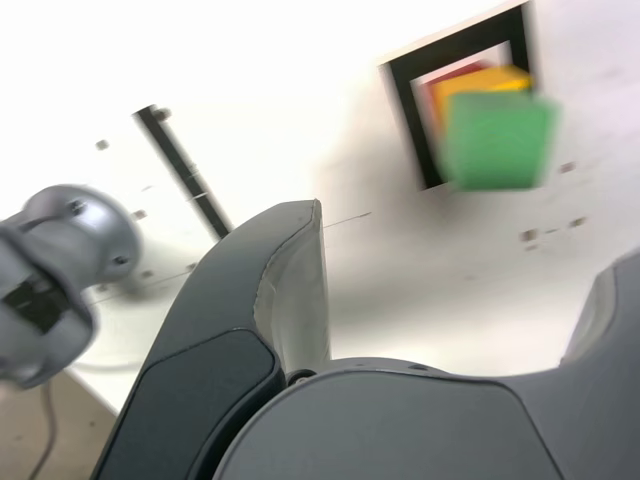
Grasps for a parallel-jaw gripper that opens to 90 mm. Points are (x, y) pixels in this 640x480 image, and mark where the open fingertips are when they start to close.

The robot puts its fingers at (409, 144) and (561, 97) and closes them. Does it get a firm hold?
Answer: Yes

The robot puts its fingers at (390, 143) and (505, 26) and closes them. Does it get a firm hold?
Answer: No

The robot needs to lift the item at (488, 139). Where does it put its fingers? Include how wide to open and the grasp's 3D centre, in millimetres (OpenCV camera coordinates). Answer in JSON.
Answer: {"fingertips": [[432, 182], [549, 77]], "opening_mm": 74, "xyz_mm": [88, -55, 203]}

